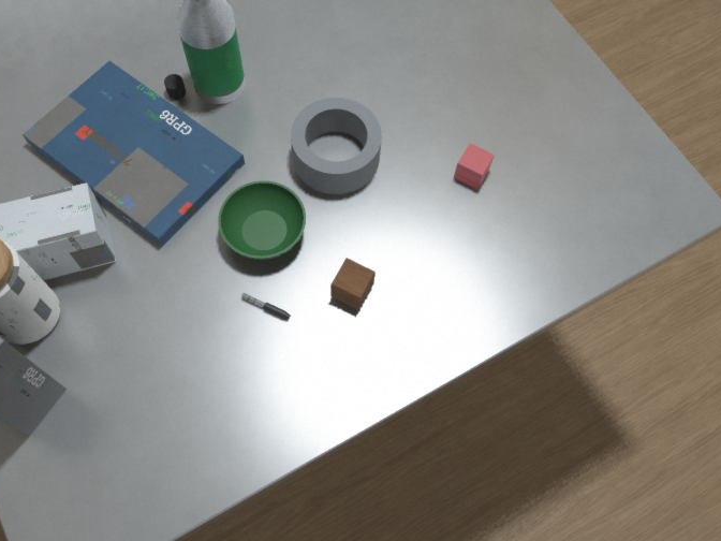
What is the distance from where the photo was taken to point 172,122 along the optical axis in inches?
36.29

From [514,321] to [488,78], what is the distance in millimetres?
348

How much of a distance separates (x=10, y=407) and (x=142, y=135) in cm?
36.5

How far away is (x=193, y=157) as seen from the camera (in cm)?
90.2

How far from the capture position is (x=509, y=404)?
152.7 cm

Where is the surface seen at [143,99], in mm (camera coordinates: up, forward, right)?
(217, 935, -276)

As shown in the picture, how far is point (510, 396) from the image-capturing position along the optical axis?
1.534 meters

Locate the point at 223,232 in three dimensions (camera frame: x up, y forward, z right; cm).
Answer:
(4.4, 85.3, -15.8)

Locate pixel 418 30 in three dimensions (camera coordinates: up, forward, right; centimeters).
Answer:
(33.4, 102.2, 8.1)

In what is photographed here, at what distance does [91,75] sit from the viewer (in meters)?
0.948

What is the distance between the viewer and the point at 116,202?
87.4 centimetres

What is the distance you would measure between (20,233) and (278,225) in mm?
283

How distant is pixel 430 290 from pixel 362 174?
16.3cm

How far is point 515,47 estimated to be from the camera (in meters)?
1.015

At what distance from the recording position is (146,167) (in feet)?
2.933

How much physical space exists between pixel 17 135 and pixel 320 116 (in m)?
0.385

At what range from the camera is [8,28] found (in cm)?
100.1
